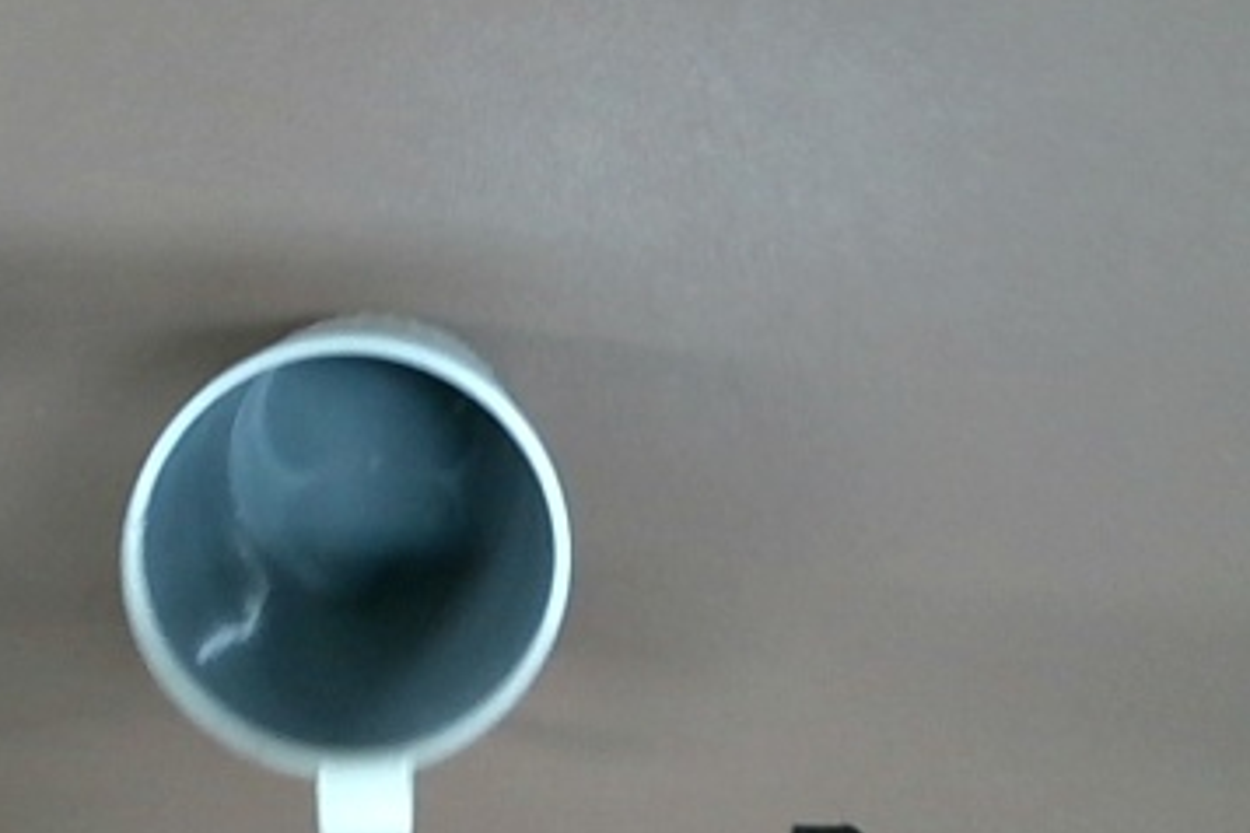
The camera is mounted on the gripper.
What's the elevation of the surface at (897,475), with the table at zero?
0.0 centimetres.
